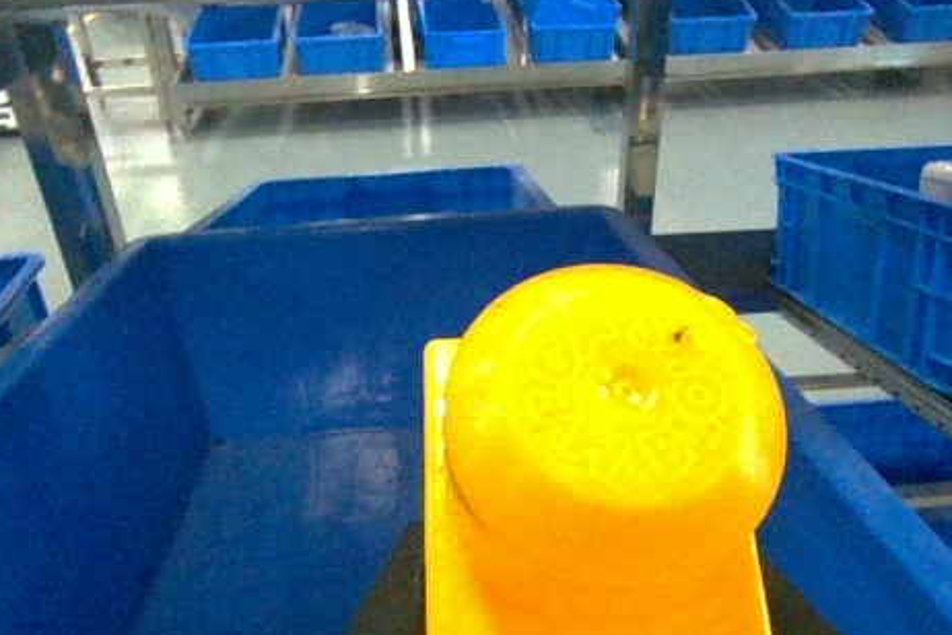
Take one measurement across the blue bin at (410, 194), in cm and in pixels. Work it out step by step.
Actual size ≈ 34.3 cm
Edge pixels: (222, 206), (538, 186)
Apparent size = √((538 - 222)² + (206 - 186)²) = 317 px
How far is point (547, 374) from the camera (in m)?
0.065
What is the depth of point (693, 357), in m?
0.067
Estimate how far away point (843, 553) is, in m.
0.274
